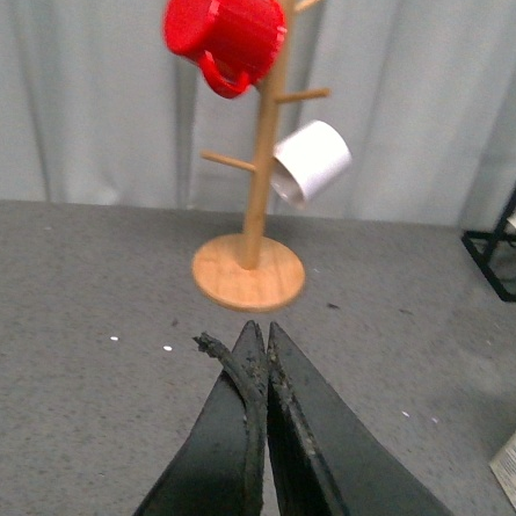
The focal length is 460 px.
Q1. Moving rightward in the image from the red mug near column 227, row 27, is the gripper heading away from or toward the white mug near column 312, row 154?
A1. toward

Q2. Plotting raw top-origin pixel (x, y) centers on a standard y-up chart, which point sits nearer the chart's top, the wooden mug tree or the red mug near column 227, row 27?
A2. the wooden mug tree

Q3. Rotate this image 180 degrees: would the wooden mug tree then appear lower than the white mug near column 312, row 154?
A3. no

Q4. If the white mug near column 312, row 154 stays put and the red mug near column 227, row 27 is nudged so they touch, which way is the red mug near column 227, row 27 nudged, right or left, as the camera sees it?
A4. right

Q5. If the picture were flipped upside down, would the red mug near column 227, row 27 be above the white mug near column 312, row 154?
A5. no

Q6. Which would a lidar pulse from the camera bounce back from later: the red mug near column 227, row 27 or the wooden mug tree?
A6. the wooden mug tree

